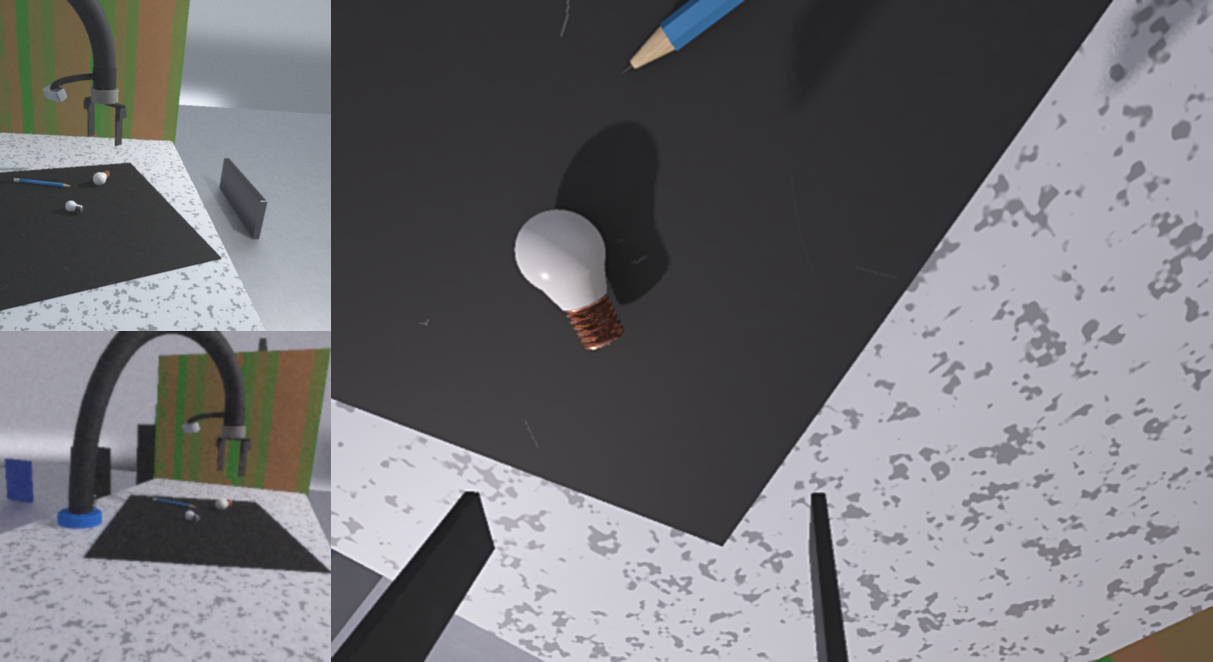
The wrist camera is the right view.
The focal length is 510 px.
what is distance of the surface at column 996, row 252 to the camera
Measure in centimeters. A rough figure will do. 20 centimeters.
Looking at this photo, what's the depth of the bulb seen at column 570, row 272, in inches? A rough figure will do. 7 inches.
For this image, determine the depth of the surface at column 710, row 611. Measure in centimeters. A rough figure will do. 29 centimeters.
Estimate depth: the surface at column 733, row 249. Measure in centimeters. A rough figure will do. 19 centimeters.
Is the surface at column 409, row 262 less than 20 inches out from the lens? Yes.
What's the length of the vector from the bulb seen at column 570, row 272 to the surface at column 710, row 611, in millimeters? 220 millimeters.
